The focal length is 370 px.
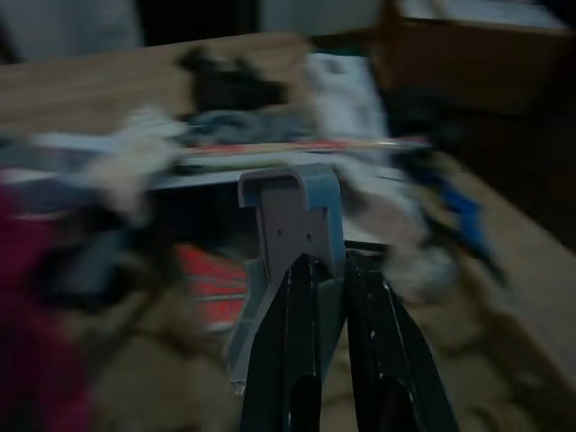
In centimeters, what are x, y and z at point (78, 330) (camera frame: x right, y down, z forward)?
(-14.2, 7.8, 24.4)

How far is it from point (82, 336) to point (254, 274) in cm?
15.7

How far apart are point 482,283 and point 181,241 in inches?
9.39

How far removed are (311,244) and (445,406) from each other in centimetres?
5.7

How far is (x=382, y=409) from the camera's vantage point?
0.067m

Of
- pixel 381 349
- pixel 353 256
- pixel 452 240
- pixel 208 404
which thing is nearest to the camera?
pixel 381 349

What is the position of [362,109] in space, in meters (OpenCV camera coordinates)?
(0.071, -0.106, 0.368)

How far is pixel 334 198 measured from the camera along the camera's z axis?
10.3cm

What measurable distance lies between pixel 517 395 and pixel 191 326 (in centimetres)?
21.5

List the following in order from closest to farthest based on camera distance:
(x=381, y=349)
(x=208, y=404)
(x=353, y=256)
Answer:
(x=381, y=349), (x=353, y=256), (x=208, y=404)

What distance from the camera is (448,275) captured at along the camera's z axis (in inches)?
11.12

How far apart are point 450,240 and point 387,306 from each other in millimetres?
247

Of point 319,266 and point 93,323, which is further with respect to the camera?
point 93,323

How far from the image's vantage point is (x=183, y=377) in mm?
230

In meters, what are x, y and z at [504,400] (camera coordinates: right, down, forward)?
(0.133, 0.116, 0.227)

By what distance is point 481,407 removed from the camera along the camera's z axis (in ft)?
0.731

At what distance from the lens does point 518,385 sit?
23.3 cm

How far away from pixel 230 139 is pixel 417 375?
31.7 cm

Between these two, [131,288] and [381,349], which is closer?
[381,349]

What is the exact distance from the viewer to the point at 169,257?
0.283m

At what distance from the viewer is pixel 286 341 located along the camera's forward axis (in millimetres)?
70

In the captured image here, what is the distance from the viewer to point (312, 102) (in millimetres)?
371

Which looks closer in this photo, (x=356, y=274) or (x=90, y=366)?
(x=356, y=274)
